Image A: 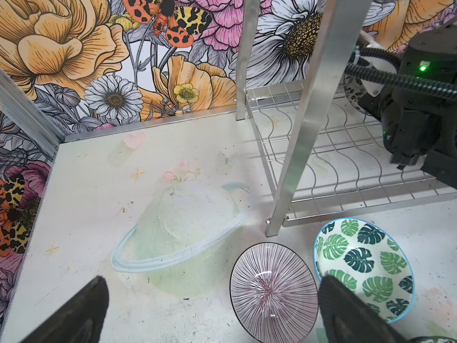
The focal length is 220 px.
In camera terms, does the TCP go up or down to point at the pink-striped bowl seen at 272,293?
down
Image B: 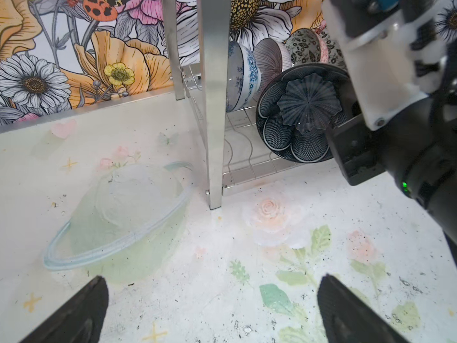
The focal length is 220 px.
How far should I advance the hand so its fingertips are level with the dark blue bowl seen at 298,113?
roughly 212 mm
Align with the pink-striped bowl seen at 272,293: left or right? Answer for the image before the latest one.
right
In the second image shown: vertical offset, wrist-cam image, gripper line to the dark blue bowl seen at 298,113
up 20 mm
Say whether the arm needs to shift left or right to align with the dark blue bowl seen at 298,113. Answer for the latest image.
right
